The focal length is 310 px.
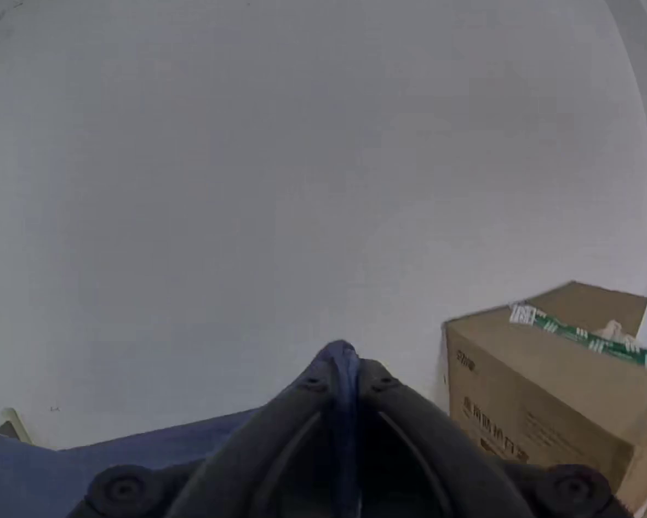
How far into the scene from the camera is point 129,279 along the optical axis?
0.693 meters

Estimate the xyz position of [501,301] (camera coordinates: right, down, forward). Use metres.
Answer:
(0.530, 0.136, 0.828)

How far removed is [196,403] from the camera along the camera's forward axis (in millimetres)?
751

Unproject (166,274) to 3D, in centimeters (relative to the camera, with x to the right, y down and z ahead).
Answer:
(-38.3, 4.2, 70.5)

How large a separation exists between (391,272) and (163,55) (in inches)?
32.46

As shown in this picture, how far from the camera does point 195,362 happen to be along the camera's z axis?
739 mm

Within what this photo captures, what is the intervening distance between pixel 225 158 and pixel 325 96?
283 millimetres

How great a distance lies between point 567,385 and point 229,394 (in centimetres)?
77.1

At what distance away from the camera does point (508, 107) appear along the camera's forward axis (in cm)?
74.1

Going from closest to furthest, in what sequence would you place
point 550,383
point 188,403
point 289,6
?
point 550,383, point 289,6, point 188,403

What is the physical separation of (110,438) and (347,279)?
894 mm

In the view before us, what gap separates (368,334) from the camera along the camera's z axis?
30.96 inches

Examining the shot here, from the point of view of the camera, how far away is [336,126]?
0.704 meters

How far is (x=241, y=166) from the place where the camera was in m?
0.693

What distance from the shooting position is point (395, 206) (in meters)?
0.749

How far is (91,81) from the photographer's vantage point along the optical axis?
606mm

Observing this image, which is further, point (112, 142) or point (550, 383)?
point (112, 142)

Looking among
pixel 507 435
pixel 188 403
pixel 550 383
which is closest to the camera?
pixel 550 383

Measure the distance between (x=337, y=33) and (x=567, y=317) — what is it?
38.25 inches

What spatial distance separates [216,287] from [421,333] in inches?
21.40

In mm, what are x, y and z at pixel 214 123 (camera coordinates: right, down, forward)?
(-265, -317, 670)

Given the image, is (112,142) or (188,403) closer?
(112,142)

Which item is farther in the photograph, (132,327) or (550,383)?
(132,327)
